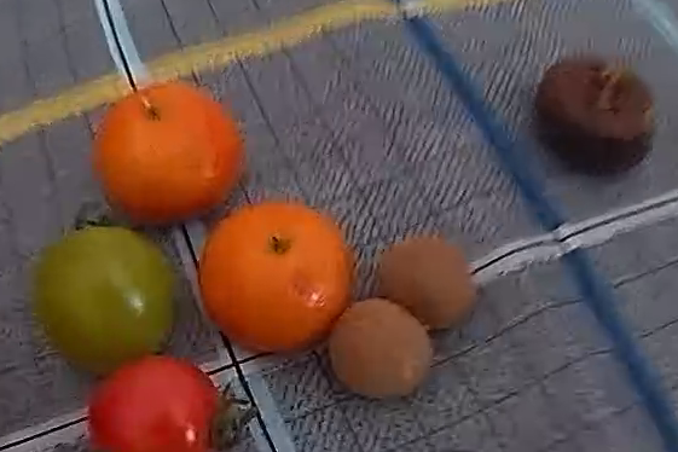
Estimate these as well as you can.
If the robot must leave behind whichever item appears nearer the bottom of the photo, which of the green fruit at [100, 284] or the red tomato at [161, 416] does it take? The green fruit
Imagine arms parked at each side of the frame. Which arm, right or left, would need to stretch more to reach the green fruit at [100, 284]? Right
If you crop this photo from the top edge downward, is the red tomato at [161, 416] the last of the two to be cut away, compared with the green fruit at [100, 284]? Yes
